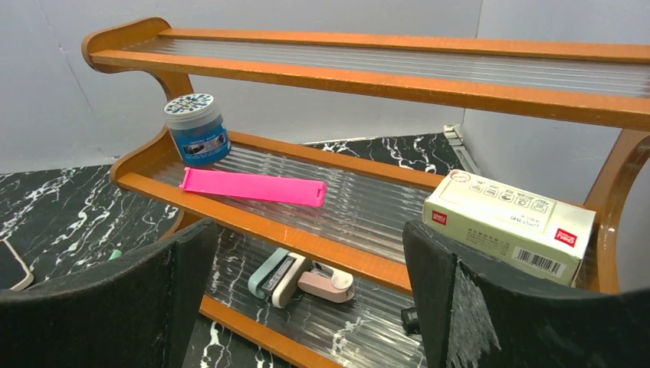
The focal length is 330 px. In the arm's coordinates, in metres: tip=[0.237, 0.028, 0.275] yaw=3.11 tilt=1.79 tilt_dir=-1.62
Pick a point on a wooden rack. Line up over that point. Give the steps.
Wooden rack: at (596, 95)
Spot straight below the gripper: below the image
Error right in the image ≈ 0.148 m
Error up in the image ≈ 0.051 m
Image right, in the arm's axes = (cos(yaw), sin(yaw)) = (cos(3.11), sin(3.11)) = (-1.000, 0.032)
Image up, in the arm's axes = (-sin(yaw), cos(yaw)) = (-0.032, -1.000)
Move = error right * image right + error up * image up = 0.148 * (-1.000, 0.032) + 0.051 * (-0.032, -1.000) = (-0.150, -0.046) m
Target = tip + move = (0.237, 0.028) + (-0.150, -0.046) = (0.087, -0.018) m
Length of the move = sqrt((-0.150)^2 + (-0.046)^2) = 0.157 m
Lined up to begin with (within 0.02 m)? 0.157 >= 0.02, so no
